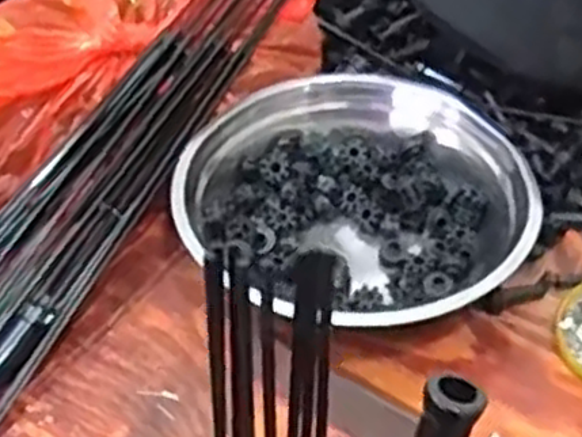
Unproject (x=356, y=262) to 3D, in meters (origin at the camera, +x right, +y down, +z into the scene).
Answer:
(0.044, 0.030, 0.613)

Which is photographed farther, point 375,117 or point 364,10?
point 364,10

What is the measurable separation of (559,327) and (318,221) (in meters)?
0.175

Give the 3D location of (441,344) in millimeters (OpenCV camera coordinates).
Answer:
(92, 77, 559)

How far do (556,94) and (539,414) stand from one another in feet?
0.891

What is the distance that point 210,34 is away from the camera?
0.658 meters

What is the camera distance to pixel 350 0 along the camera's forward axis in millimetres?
807

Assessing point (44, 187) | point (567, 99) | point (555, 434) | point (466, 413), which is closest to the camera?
point (466, 413)

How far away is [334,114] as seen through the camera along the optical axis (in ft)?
2.085

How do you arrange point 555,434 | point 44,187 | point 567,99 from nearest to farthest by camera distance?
point 555,434 < point 44,187 < point 567,99

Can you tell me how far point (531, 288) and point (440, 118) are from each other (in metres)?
0.123

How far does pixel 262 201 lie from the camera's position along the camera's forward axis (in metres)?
0.627

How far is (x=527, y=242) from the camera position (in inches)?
21.03

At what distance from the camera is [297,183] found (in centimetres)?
63.1

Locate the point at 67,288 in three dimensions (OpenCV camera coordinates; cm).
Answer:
(-13.5, 4.2, 56.2)

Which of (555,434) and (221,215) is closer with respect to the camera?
(555,434)

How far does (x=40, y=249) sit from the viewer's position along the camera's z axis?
22.67 inches

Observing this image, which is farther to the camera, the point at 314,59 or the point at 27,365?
the point at 314,59

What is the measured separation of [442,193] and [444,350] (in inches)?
4.71

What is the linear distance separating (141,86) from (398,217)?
0.195 m

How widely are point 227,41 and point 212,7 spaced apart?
3.1cm

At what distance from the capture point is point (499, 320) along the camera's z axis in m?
0.566

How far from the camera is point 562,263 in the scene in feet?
1.957
